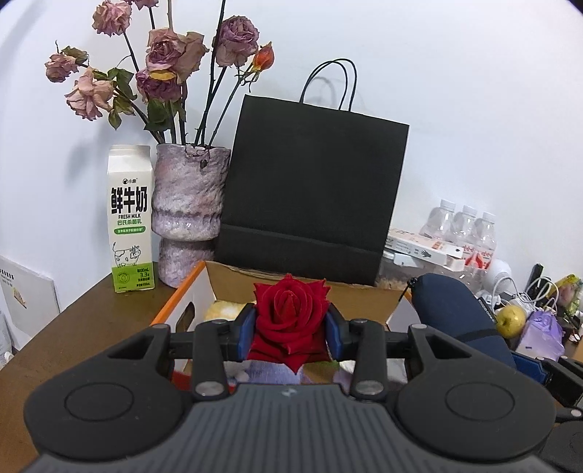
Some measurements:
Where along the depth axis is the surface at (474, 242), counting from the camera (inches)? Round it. The surface at (474, 242) sits about 19 inches away.
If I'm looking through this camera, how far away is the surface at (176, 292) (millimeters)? 295 millimeters or so.
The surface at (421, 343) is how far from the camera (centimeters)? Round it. 8 centimeters.
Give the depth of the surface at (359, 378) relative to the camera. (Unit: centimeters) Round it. About 6 centimeters.
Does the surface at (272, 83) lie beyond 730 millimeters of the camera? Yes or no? No
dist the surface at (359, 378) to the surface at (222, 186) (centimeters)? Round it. approx 39 centimeters
